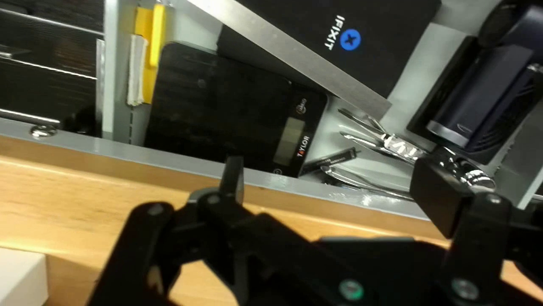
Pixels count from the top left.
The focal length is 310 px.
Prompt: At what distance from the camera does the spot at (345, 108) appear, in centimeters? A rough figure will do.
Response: Its depth is about 39 cm.

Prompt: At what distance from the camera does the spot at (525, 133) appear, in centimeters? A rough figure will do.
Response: Its depth is about 41 cm.

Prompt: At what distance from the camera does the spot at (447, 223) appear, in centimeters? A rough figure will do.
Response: Its depth is about 13 cm.

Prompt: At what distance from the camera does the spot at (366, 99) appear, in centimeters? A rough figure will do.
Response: Its depth is about 35 cm.

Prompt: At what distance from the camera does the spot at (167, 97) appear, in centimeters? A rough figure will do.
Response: Its depth is about 36 cm.

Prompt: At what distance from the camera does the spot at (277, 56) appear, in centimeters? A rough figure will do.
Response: Its depth is about 34 cm.

